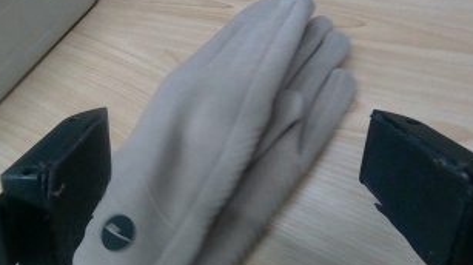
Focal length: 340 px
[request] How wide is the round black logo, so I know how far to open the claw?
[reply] 1.5 centimetres
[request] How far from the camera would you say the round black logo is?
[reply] 14.4 centimetres
